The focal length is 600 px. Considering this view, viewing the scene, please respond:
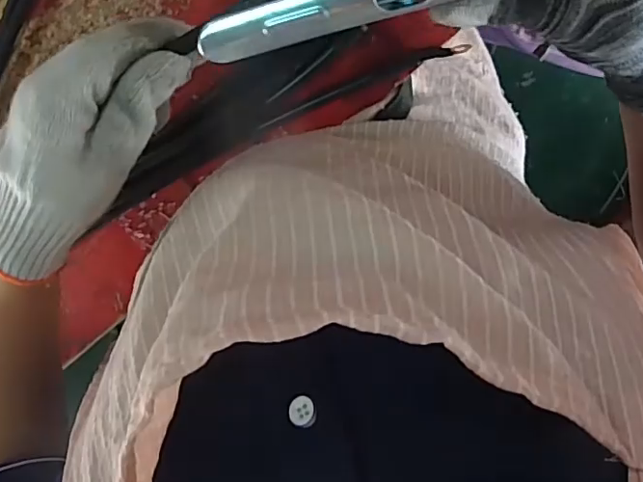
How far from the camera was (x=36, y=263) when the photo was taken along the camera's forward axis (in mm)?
270

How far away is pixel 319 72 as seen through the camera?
14.12 inches

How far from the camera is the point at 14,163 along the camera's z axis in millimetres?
246

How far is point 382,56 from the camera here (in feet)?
1.158

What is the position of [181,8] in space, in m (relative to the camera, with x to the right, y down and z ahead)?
(-0.083, -0.137, 0.328)

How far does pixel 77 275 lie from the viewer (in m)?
0.431

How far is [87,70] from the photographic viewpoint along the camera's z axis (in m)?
0.237

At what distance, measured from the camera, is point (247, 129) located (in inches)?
14.89

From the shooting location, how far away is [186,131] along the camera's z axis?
1.228ft

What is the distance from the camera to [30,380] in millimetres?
299
